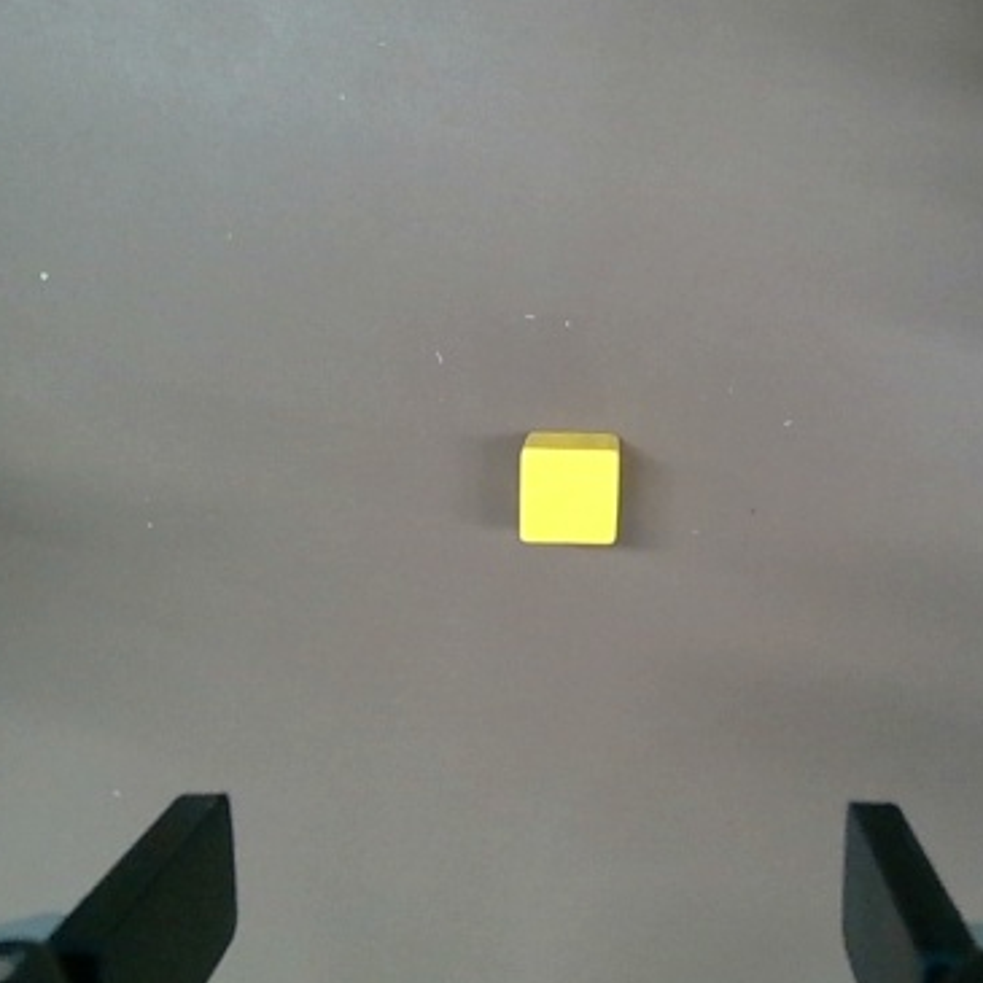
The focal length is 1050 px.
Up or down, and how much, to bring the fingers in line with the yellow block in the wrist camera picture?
Up: 0.7 centimeters.
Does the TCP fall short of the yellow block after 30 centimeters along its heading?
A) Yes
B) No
A
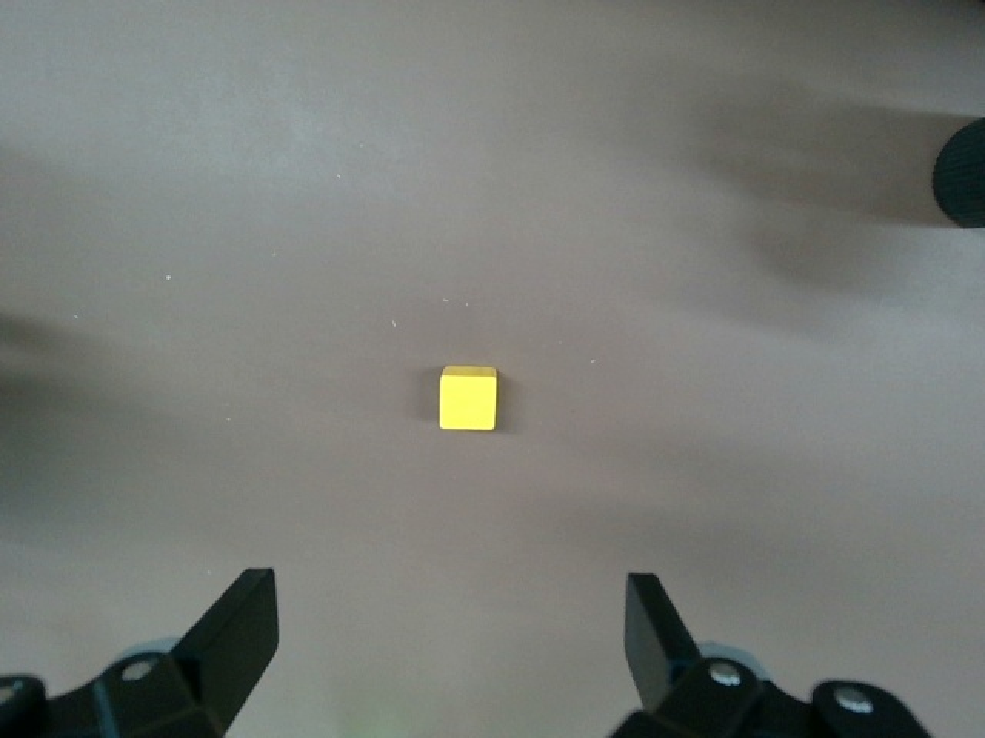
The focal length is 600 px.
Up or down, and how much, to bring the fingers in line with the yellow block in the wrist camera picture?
Up: 0.5 centimeters.
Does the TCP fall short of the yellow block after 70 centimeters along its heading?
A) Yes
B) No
B
